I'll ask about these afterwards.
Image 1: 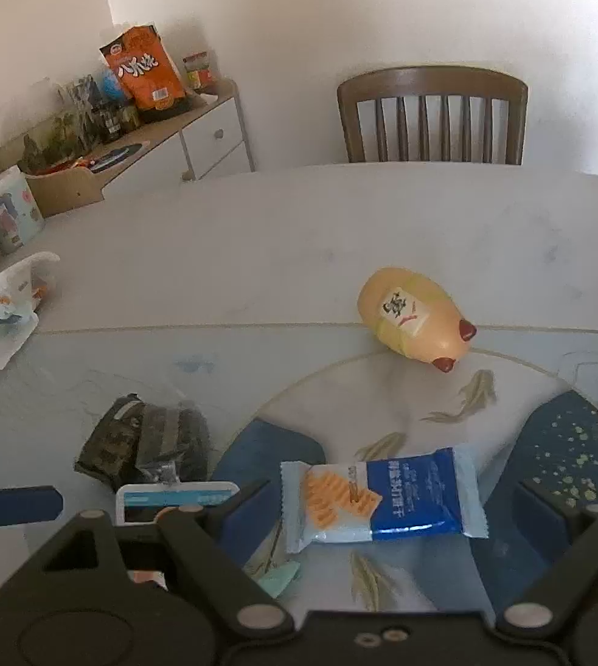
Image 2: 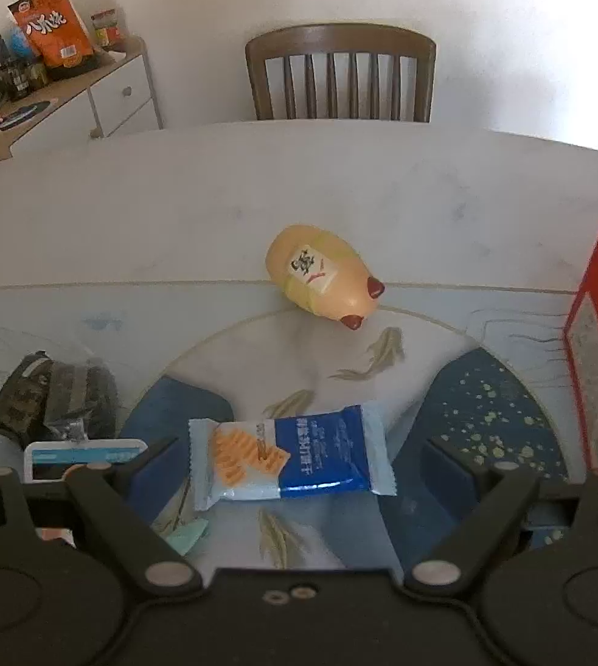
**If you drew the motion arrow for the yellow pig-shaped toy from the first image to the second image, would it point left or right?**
left

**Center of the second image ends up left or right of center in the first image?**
right

